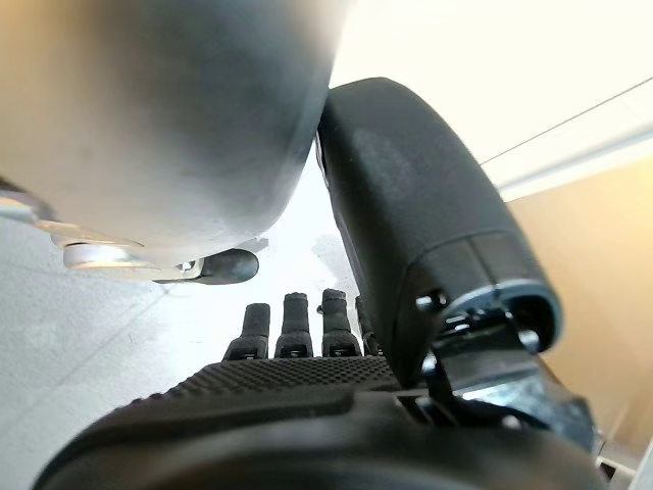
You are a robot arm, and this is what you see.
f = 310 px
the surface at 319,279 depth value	732 mm
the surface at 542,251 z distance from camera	644 mm
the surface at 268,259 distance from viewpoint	692 mm
